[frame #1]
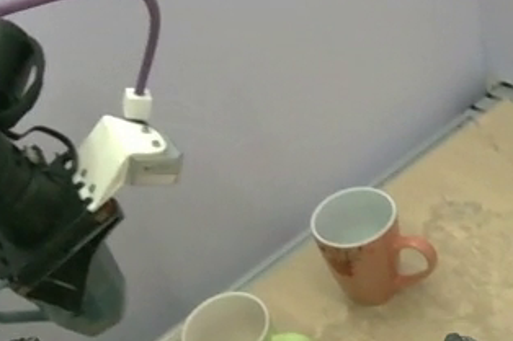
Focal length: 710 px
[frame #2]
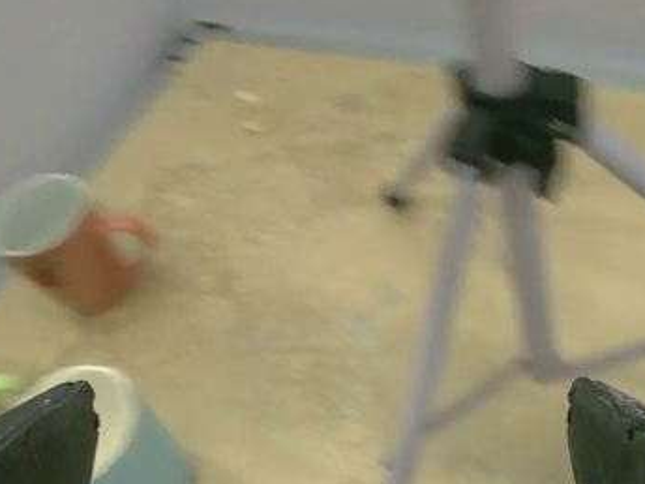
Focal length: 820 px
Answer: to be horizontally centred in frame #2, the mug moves right.
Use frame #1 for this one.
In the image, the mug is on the right.
